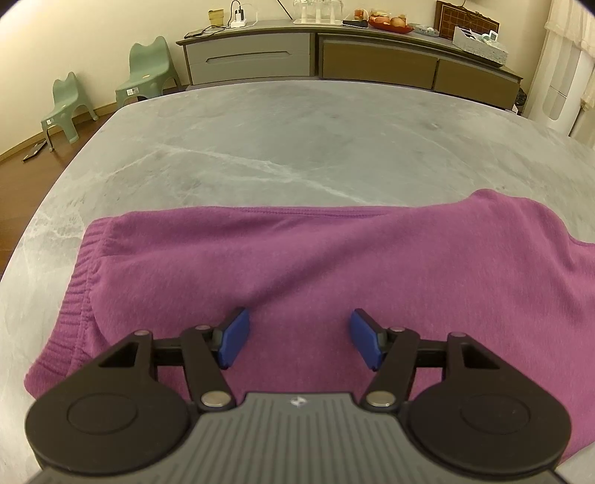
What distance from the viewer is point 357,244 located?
184mm

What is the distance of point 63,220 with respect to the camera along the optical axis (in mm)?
240

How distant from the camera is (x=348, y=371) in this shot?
0.471 feet

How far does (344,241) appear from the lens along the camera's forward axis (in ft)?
0.60

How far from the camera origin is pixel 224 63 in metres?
1.07

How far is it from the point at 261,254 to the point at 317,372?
7.9 centimetres

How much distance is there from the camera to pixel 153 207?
240mm

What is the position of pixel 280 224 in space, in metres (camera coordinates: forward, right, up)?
(0.203, -0.013, 0.024)

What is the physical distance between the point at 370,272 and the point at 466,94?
4.920 feet

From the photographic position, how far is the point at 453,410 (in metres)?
0.05

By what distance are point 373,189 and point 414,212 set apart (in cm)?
6.0

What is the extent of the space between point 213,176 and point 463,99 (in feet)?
1.58

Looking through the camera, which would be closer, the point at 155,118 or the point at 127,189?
the point at 127,189

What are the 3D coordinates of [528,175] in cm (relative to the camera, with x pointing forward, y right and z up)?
(27.7, 31.3, 11.2)

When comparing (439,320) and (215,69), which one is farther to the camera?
(215,69)

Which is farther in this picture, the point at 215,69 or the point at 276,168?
the point at 215,69

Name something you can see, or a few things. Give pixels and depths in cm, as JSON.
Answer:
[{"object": "purple knit garment", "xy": [334, 257], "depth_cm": 17.9}, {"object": "grey marble table", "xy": [260, 142], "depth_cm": 29.5}, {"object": "long sideboard", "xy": [334, 60], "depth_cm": 104.4}]

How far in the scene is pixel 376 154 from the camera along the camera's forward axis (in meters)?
0.28
